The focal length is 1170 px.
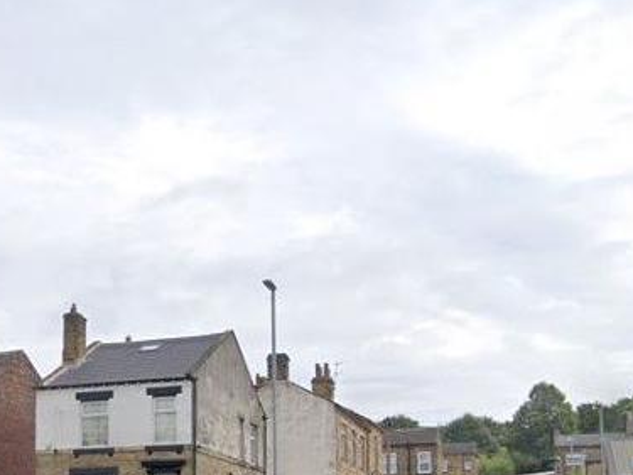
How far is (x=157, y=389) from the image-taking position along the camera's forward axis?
41.8 metres

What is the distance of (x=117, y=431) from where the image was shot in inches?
1657

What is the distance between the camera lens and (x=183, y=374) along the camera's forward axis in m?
41.7

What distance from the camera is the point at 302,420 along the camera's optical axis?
2143 inches

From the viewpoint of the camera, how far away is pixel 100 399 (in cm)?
4245

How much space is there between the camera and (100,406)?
4247 centimetres

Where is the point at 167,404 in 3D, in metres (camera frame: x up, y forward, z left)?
(-6.06, 41.75, 5.39)

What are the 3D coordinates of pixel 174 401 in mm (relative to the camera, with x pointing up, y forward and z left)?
(-5921, 41678, 5132)

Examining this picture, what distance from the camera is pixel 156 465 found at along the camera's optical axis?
41.2 meters

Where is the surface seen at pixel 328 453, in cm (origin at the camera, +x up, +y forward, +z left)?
(-1015, 5435, -54)

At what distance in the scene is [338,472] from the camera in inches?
2197

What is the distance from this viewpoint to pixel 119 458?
41853 mm
